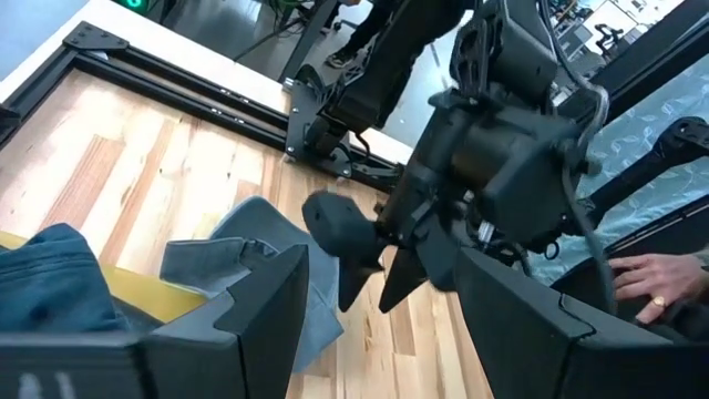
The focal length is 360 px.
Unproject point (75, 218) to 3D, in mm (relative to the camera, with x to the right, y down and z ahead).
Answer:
(-299, 17, 378)

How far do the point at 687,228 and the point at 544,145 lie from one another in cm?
245.1

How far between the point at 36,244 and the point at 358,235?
9.23 inches

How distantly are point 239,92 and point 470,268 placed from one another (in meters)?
0.62

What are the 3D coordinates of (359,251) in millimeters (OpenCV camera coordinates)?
(2, 38, 286)

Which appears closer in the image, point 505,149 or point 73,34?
point 505,149

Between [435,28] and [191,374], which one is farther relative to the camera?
[435,28]

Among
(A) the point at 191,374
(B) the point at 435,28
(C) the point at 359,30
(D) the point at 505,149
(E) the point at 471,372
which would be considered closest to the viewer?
(A) the point at 191,374

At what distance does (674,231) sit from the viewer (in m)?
2.00

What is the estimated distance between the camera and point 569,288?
2373 millimetres

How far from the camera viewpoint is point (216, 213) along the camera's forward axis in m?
0.48

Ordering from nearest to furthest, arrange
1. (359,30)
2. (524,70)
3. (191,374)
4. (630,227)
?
(191,374) < (524,70) < (630,227) < (359,30)

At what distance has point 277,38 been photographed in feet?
7.71

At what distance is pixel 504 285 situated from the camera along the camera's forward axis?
0.260 ft

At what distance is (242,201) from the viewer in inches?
20.15

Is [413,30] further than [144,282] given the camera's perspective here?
Yes

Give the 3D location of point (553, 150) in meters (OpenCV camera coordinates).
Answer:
(0.123, -0.033, 0.223)

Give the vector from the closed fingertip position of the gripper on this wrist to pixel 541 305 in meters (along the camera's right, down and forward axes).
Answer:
(0.026, 0.001, -0.040)

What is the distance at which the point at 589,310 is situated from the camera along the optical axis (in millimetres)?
68

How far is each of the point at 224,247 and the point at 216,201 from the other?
0.11 m

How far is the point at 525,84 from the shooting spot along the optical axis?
275mm

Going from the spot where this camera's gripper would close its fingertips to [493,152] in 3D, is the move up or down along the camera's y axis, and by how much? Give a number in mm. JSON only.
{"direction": "up", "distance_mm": 52}

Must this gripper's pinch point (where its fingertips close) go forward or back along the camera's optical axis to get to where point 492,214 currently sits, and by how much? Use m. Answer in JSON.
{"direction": "forward", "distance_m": 0.120}

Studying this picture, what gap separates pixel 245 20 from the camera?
2252 millimetres

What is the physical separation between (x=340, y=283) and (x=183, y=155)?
1.028 ft

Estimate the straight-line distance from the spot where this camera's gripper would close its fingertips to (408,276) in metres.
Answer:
0.26

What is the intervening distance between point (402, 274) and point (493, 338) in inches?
11.03
